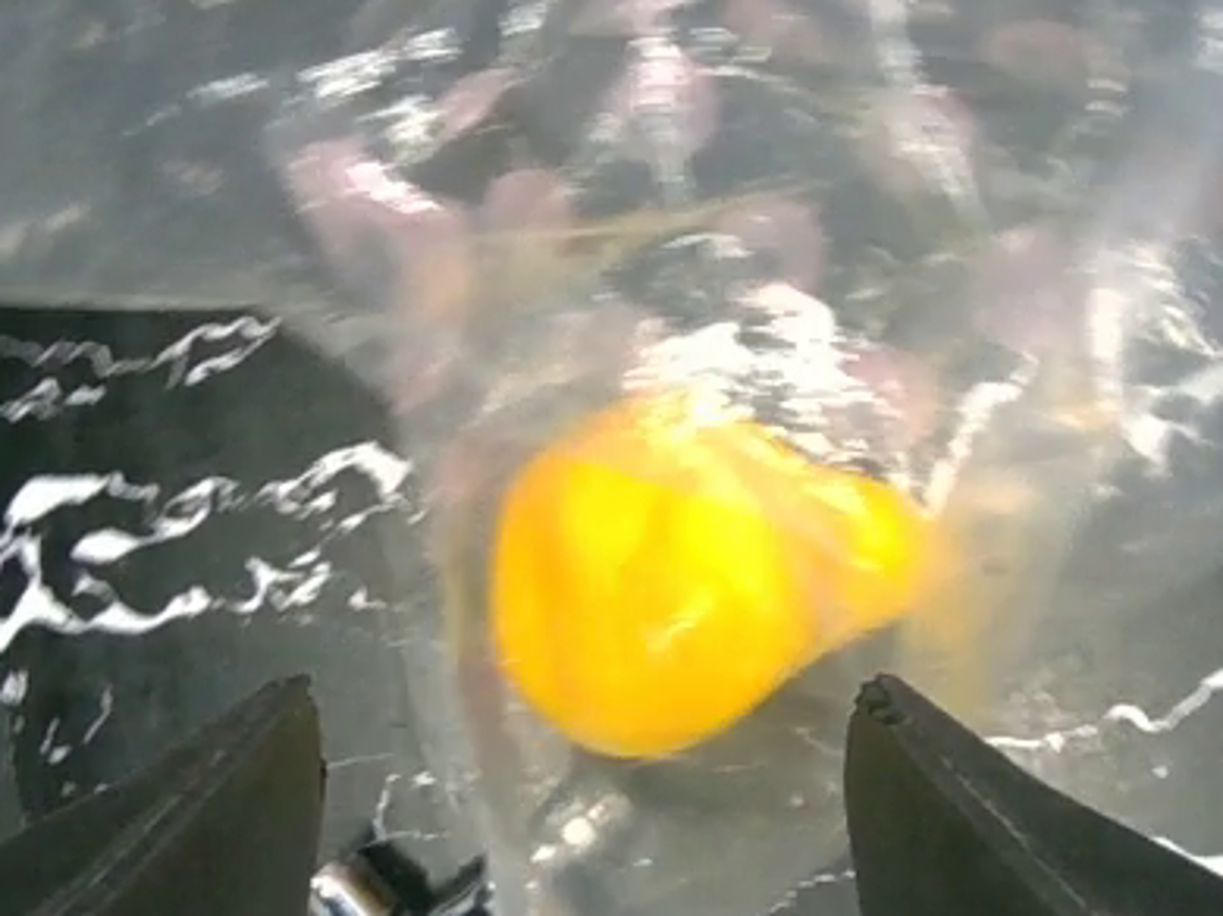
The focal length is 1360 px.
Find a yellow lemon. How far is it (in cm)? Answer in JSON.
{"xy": [700, 559], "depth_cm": 24.4}
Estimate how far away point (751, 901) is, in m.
0.306
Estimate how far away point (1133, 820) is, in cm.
29.3
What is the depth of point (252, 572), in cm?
32.4
